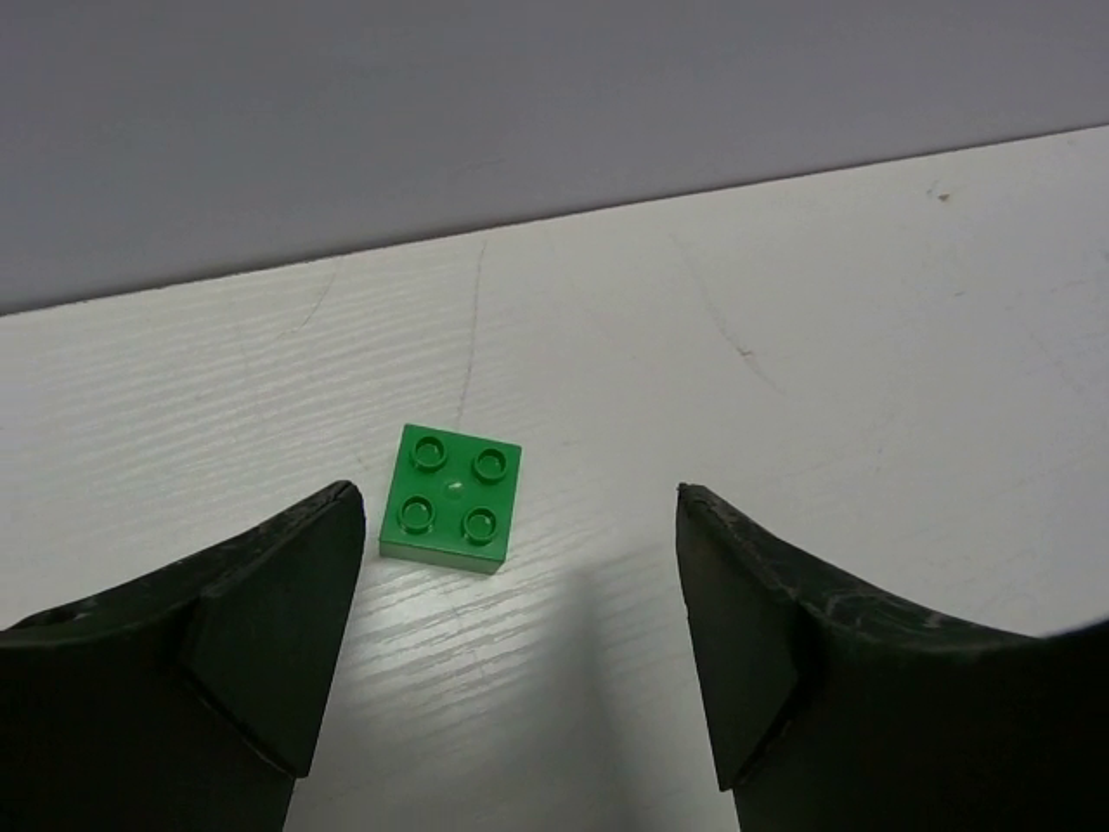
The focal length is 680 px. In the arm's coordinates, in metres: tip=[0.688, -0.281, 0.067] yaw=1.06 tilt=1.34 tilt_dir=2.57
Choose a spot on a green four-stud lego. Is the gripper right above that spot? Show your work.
Green four-stud lego: at (451, 498)
Where the gripper would land: (498, 530)
Gap right in the image ≈ -0.012 m
Gap up in the image ≈ 0.008 m
Image right, in the arm's axes = (cos(yaw), sin(yaw)) = (cos(1.06), sin(1.06)) = (0.489, 0.872)
Image up, in the arm's axes = (-sin(yaw), cos(yaw)) = (-0.872, 0.489)
Move = gap right × image right + gap up × image up = -0.012 × (0.489, 0.872) + 0.008 × (-0.872, 0.489) = (-0.013, -0.007) m
Target = tip + move = (0.688, -0.281) + (-0.013, -0.007) = (0.675, -0.288) m
Length of the move = √((-0.013)² + (-0.007)²) = 0.015 m
Lined up (within 0.02 m)? 0.015 < 0.02, so yes
